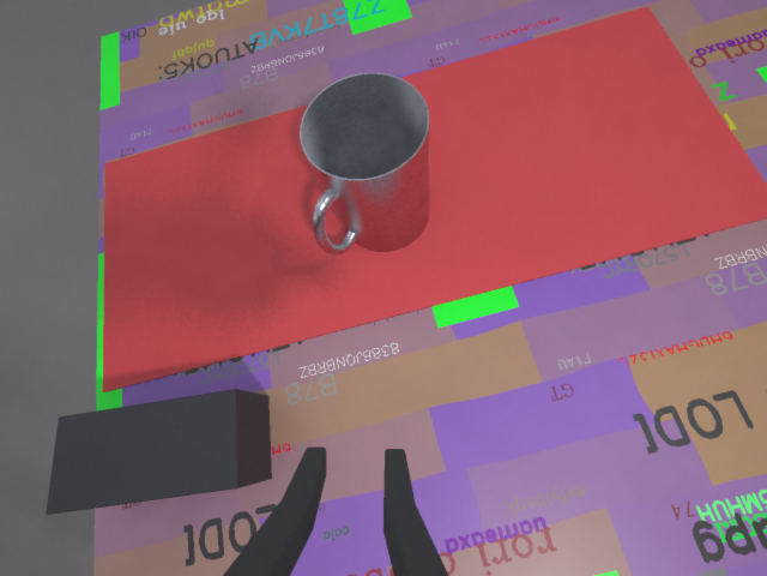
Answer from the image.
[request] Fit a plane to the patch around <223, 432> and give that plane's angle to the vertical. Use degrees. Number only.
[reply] 90
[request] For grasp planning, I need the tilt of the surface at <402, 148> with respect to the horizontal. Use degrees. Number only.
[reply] 89
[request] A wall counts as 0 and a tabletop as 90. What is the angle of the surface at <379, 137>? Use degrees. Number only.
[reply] 1
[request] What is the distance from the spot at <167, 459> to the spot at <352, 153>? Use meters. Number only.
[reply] 0.309
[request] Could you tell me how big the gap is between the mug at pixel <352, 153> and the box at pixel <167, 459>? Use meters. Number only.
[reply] 0.133
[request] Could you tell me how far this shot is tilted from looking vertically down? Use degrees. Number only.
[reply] 20
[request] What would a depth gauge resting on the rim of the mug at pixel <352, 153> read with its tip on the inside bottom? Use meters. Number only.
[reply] 0.128
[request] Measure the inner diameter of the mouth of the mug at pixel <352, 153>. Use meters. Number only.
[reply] 0.096
